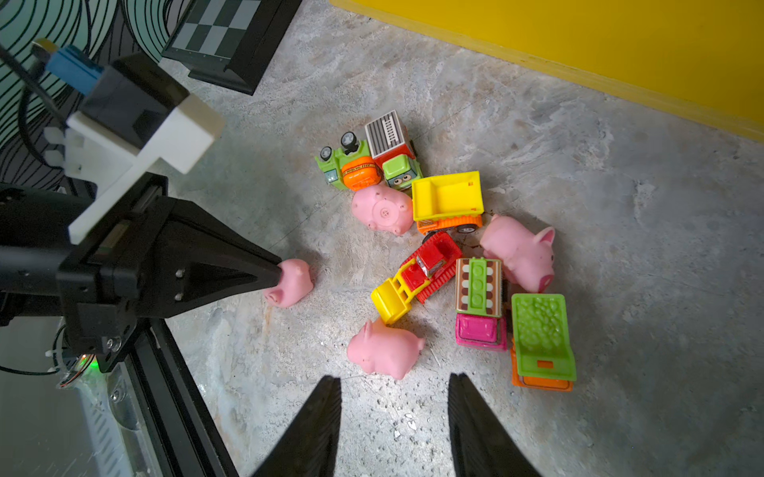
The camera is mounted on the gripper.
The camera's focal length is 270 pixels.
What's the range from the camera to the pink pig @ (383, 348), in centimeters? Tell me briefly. The pink pig @ (383, 348) sits 16.2 centimeters from the camera.
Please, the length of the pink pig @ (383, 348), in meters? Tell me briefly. The overall length of the pink pig @ (383, 348) works out to 0.041 meters.
